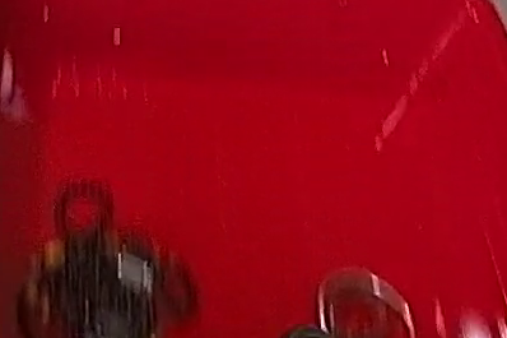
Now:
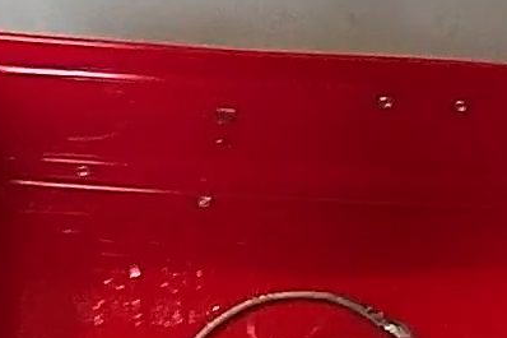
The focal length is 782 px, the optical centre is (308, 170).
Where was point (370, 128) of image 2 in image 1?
out of view
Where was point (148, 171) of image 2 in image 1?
[87, 10]
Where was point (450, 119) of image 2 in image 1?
out of view
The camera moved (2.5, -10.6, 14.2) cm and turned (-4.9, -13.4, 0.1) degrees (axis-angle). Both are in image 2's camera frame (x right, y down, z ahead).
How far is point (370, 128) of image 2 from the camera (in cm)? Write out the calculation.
In image 1: out of view, so can't triangulate
Depth ≈ 20.8 cm
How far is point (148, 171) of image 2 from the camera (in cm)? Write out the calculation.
In image 1: (87, 10)
Lens distortion: too large to triangulate
Depth ≈ 21.8 cm
